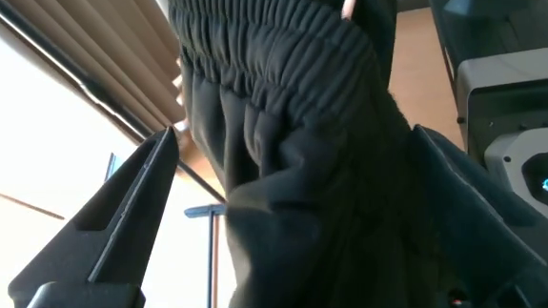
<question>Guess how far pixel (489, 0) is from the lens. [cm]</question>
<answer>46.3 cm.</answer>
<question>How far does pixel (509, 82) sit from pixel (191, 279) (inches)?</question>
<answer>43.6 in.</answer>
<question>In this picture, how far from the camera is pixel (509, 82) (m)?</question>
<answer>0.409 m.</answer>
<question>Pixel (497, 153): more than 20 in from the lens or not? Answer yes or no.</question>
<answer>No.</answer>
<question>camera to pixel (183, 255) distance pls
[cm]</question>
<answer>119.1 cm.</answer>
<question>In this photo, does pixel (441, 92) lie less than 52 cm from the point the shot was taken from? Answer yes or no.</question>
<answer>No.</answer>
